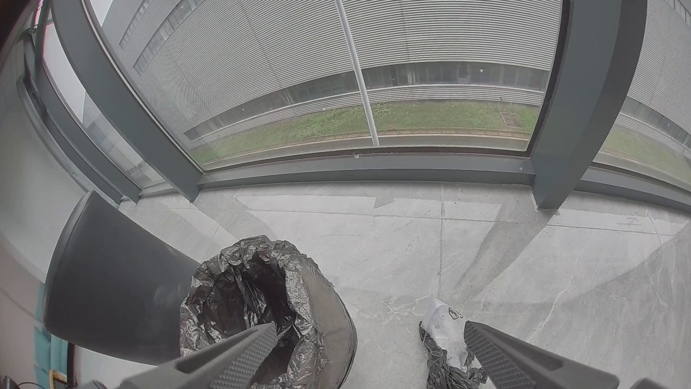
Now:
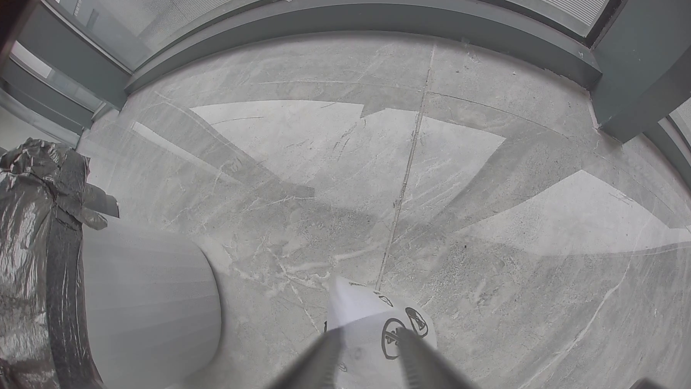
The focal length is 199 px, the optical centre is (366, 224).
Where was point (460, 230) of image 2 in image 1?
[468, 280]
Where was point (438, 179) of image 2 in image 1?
[454, 259]
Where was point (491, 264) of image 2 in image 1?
[484, 291]
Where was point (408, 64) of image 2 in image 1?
[431, 202]
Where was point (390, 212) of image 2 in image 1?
[437, 277]
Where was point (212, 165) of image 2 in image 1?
[332, 260]
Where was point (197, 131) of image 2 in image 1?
[311, 239]
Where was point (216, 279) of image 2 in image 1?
[351, 320]
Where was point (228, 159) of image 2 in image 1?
[345, 257]
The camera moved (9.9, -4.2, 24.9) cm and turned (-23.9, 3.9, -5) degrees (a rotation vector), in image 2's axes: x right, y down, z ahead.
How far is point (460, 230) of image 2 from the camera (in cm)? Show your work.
In image 1: (468, 280)
Lens distortion: too large to triangulate
Depth: about 17.5 cm
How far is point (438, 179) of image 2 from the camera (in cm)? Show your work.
In image 1: (454, 259)
Lens distortion: small
Corrected for the turn = (454, 259) rotated by (23.9, -3.9, 5) degrees = (439, 182)
Parallax in y = 182 - 179 = 3 px, too small to triangulate
Depth: about 18.5 cm
